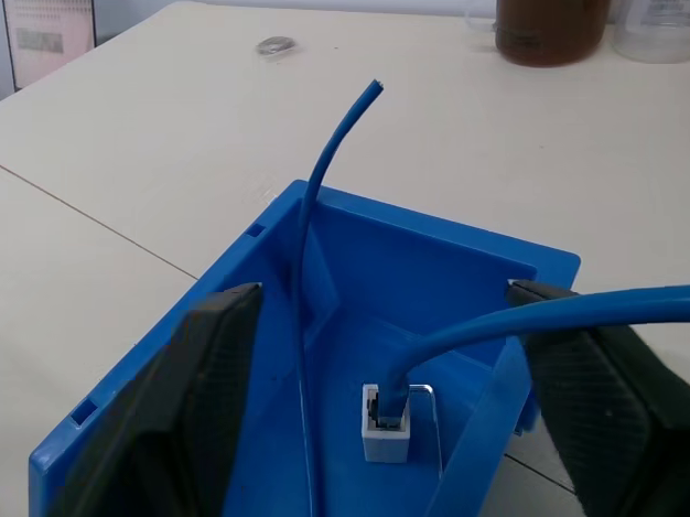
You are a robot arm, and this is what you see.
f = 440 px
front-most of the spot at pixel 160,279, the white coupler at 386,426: the white coupler at 386,426
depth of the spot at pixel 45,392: 27 centimeters
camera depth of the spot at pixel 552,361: 8 centimeters
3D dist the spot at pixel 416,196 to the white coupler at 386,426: 19 centimeters
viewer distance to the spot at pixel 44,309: 32 centimeters
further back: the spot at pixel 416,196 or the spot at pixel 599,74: the spot at pixel 599,74
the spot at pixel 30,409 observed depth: 26 centimeters
